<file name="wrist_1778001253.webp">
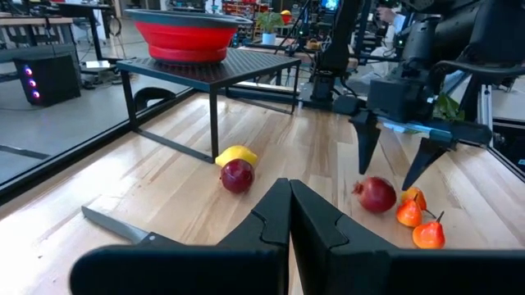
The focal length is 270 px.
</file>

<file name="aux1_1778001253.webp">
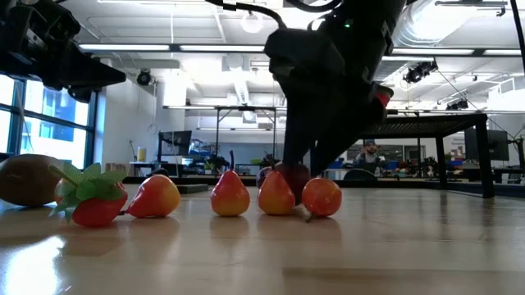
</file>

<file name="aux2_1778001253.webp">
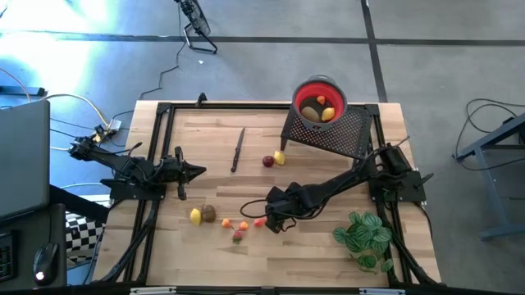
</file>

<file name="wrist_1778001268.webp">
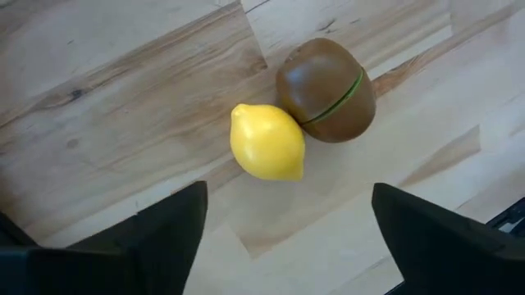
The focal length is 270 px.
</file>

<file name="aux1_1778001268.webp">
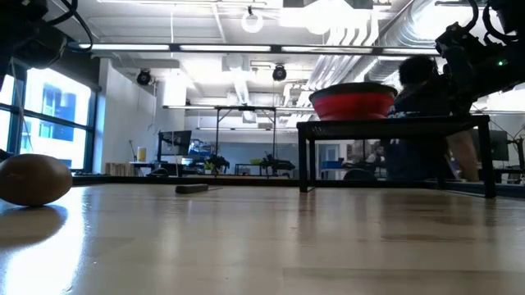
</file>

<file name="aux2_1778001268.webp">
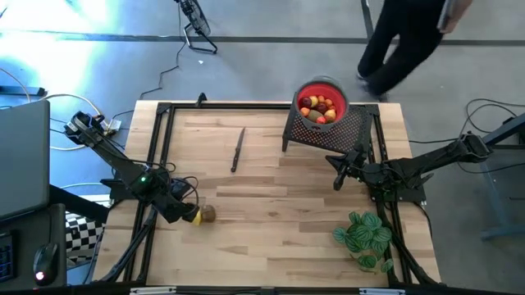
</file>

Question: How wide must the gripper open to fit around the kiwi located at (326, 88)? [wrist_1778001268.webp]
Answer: around 0.064 metres

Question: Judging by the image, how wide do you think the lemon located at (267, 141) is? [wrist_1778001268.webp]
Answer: around 0.043 metres

